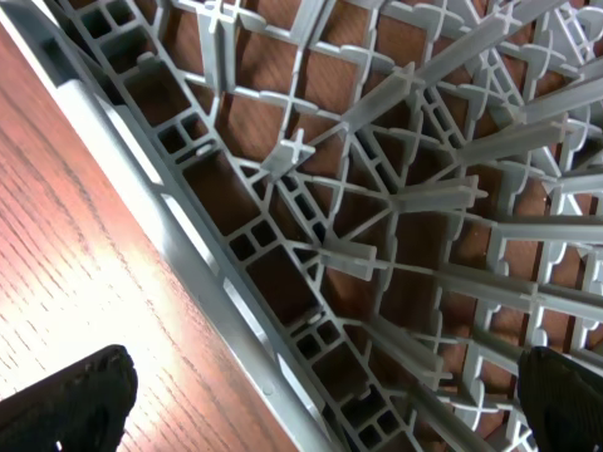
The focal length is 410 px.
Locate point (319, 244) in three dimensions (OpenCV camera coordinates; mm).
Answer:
(11, 10, 229)

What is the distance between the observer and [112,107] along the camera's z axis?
161mm

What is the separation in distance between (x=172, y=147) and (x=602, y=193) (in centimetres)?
27.3

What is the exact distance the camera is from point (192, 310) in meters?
0.235

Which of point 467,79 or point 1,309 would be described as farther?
point 467,79

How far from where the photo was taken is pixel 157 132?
0.695 ft

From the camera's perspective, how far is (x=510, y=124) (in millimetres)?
247

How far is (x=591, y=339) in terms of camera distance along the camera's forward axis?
272mm

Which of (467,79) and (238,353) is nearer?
(238,353)

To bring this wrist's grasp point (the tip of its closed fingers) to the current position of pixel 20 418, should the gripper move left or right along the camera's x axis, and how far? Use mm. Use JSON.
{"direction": "left", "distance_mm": 48}

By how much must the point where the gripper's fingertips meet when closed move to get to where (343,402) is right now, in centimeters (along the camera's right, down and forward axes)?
(2.0, 6.7, 13.7)

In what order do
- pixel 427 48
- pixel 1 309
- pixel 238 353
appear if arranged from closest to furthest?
pixel 238 353 → pixel 1 309 → pixel 427 48

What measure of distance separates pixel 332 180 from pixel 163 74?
0.349 ft

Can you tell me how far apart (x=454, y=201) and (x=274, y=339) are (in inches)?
3.87

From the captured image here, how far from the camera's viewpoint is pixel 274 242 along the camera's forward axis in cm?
22.5

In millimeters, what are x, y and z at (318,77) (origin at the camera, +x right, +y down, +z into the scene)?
(10, -88, 240)

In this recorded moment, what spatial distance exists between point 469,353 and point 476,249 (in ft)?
0.219

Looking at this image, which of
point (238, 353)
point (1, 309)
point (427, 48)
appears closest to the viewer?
point (238, 353)

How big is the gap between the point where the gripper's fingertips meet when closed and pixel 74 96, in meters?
0.110

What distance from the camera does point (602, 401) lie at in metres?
0.064

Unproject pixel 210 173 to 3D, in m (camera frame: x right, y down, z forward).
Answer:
(-0.050, -0.029, 0.229)

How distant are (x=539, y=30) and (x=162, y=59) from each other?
232 millimetres

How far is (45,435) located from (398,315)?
20.8 cm

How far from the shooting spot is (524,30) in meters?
0.254

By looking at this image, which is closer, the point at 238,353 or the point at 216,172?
the point at 238,353

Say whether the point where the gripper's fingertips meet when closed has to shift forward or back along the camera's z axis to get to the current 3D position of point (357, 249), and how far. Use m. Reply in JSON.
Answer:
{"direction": "forward", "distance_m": 0.074}

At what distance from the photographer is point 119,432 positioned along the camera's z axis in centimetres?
9.3
